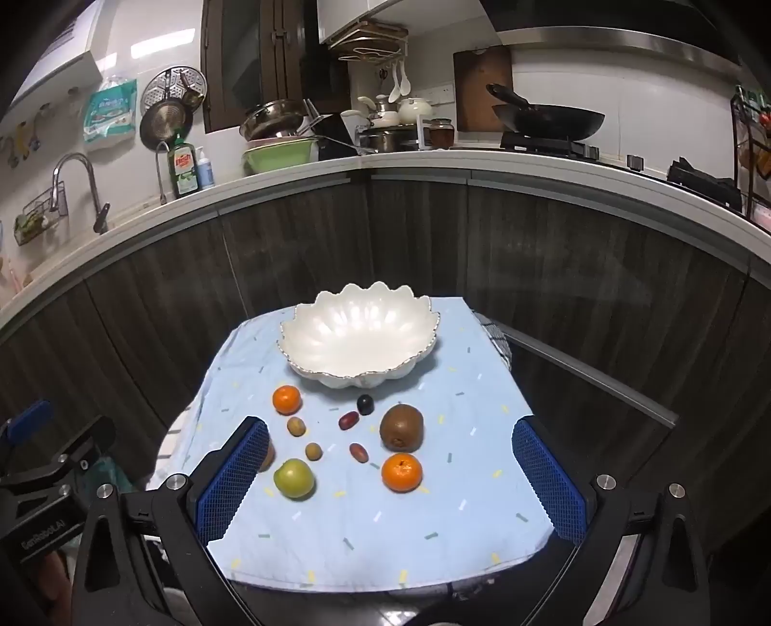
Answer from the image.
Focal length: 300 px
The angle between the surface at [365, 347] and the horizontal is 1 degree.
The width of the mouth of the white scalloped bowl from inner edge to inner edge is 0.267 metres.
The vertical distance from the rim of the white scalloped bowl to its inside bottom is 0.061 metres.
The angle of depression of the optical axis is 30 degrees.
